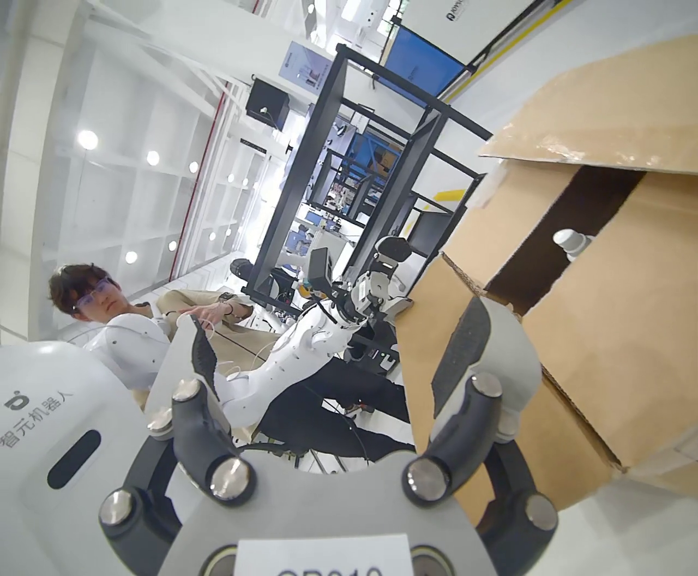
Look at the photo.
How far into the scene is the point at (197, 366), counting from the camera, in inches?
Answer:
I'd say 4 in.
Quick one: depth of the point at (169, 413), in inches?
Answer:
It's 3 in away.
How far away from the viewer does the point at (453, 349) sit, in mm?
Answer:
Maybe 90 mm.
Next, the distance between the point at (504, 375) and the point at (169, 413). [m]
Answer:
Estimated: 0.10 m.
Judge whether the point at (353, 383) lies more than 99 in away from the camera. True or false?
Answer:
False.
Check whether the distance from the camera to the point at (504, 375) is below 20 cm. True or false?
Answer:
True.
